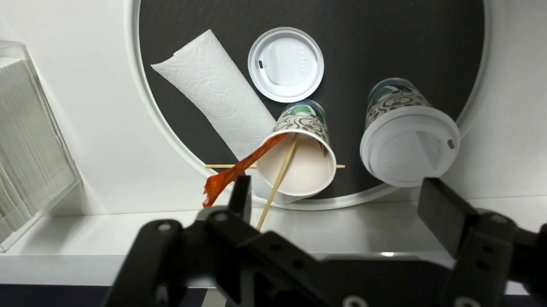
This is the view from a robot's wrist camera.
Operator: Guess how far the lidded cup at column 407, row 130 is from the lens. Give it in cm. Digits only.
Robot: 28.1
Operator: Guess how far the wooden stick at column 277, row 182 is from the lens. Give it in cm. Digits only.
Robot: 35.9
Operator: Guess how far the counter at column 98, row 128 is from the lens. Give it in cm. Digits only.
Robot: 50.6
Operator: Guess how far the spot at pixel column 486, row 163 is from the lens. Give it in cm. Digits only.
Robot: 44.0
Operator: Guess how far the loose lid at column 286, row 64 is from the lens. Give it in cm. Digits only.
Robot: 38.8
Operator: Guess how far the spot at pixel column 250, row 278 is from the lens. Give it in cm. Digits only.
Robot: 9.7
